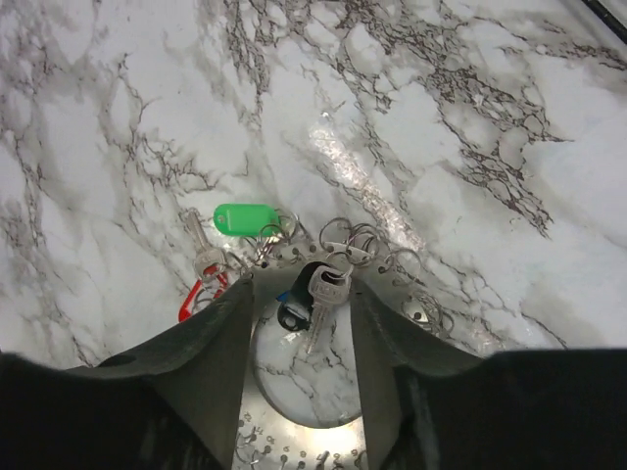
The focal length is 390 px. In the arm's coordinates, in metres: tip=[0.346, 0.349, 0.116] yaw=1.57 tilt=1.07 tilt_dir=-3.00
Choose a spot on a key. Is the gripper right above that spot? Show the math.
Key: at (329, 288)
Where the gripper would land: (339, 295)
Error right in the image ≈ -0.005 m
Error up in the image ≈ 0.004 m
Image right, in the arm's axes = (cos(yaw), sin(yaw)) = (cos(1.57), sin(1.57)) = (0.001, 1.000)
Image up, in the arm's axes = (-sin(yaw), cos(yaw)) = (-1.000, 0.001)
Move = error right × image right + error up × image up = -0.005 × (0.001, 1.000) + 0.004 × (-1.000, 0.001) = (-0.004, -0.005) m
Target = tip + move = (0.346, 0.349) + (-0.004, -0.005) = (0.342, 0.344) m
Distance to move = √((-0.004)² + (-0.005)²) = 0.006 m
Lined up (within 0.02 m)? 0.006 < 0.02, so yes
